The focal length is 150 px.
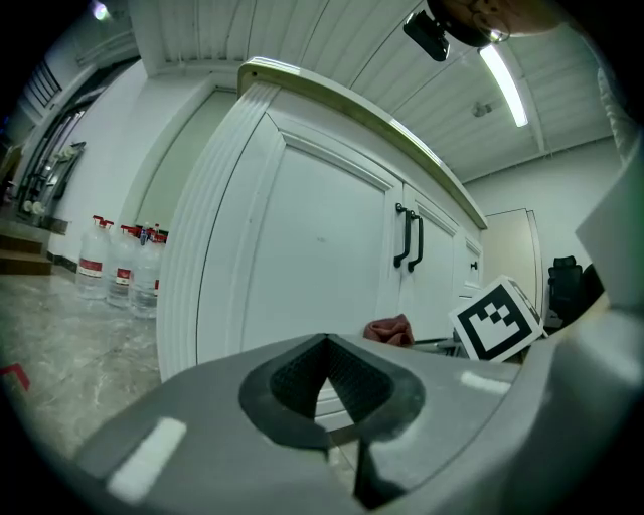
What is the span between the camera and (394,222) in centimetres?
25.8

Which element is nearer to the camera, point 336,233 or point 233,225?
point 233,225

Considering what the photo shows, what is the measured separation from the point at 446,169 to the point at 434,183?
0.066 m

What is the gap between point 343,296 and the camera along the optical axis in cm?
20.7

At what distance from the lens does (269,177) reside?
17.2cm

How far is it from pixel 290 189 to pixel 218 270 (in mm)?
131

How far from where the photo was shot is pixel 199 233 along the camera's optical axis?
13.6 cm

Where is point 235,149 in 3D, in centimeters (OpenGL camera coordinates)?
(-11.1, 14.0, -15.3)

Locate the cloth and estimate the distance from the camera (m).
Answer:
(388,330), 0.197 m

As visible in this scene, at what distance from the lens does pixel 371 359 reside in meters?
0.069

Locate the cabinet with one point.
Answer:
[313,262]

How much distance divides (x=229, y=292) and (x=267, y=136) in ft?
0.690

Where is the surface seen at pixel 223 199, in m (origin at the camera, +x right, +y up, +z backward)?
(-0.112, 0.067, -0.148)

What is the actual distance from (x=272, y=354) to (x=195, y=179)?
7.80 inches

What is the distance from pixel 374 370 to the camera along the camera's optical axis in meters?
0.062

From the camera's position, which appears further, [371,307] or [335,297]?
[371,307]

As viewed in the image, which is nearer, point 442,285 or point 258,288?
point 258,288

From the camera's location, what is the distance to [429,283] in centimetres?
29.6

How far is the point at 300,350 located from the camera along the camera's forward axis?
82mm
